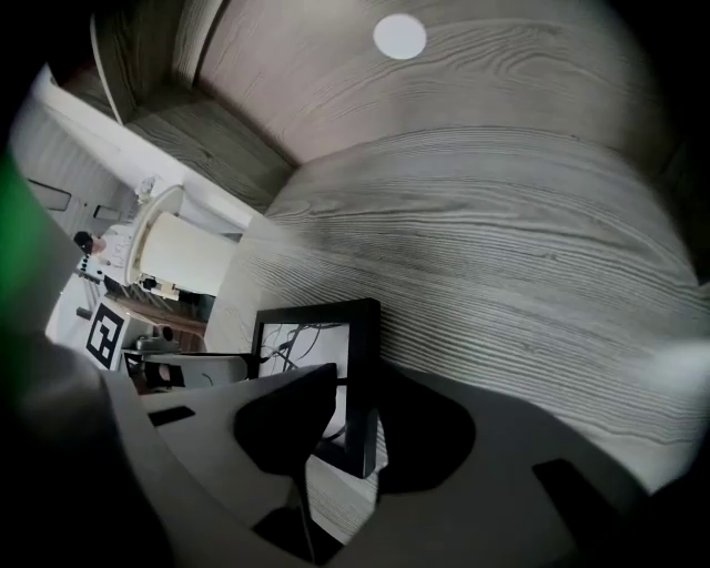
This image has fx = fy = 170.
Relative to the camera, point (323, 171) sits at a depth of 22.0 centimetres.
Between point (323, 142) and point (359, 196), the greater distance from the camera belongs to point (323, 142).
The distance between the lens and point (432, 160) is 12.8 centimetres.
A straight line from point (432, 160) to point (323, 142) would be 17.9 centimetres long.
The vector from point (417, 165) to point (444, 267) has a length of 10.6 centimetres.
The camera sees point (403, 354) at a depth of 9.7 centimetres.
